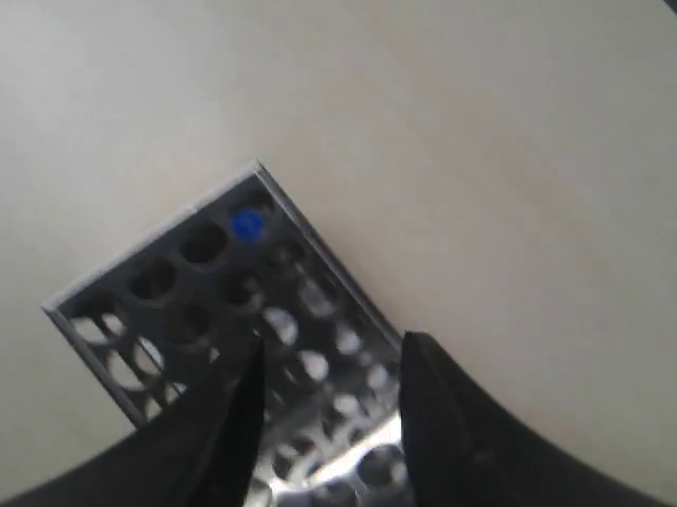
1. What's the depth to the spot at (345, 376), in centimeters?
Maybe 22.8 cm.
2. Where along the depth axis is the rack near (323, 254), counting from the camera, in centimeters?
That's 23.7 cm.
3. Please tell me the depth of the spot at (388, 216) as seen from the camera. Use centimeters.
32.9 cm.
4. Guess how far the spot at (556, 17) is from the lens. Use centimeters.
Close to 35.8 cm.
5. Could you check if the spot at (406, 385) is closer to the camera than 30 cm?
Yes
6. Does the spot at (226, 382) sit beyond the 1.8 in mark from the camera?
Yes
